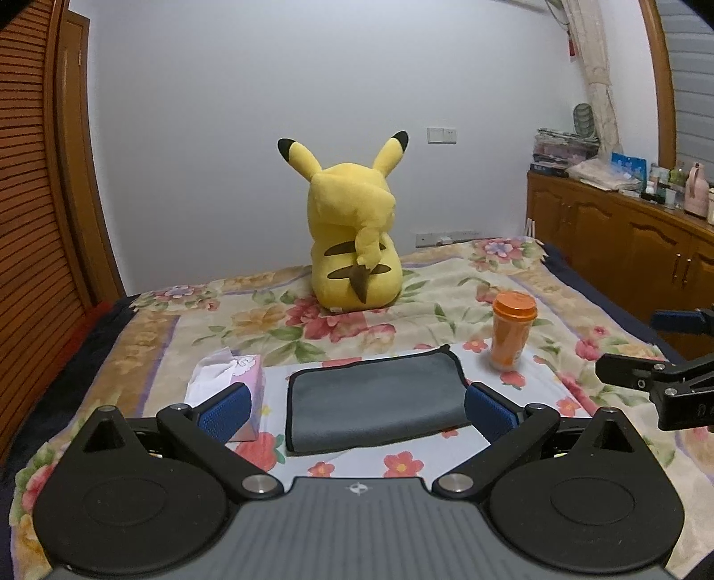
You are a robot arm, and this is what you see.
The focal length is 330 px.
Please report the distance between the lens and the point seen at x=625, y=250. Report lengths in cm. Leave out the unit.
Answer:
111.8
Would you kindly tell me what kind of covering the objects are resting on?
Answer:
Floral-patterned fabric
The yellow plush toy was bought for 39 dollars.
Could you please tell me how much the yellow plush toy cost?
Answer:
The yellow plush toy cost 39 dollars.
Not the pixel distance, the real one: how far is the point at x=359, y=401 from the grey towel seen at x=375, y=397? Report lengths in cm. Leave out the unit.
Answer:
2.6
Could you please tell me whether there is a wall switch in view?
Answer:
Yes, there is.
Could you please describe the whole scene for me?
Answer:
A robot gripper reaches over a surface covered with floral fabric, where a grey cloth with dark edging lies flat. A pink box, an orange lidded container and a yellow plush toy sit around the cloth. Behind them is a plain pale wall, with wooden cabinets and assorted items off to the right.
